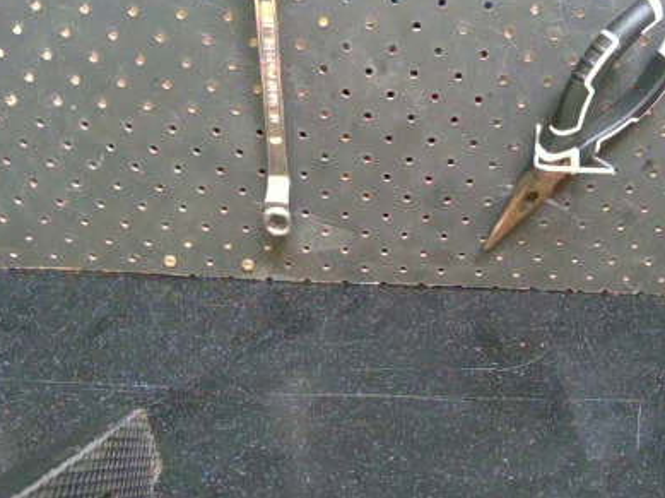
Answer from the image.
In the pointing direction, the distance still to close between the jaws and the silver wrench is 24.6 centimetres.
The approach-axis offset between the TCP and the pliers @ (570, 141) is 25.1 centimetres.
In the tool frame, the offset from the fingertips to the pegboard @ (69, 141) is 21.6 centimetres to the left, 2.3 centimetres down and 25.0 centimetres forward.
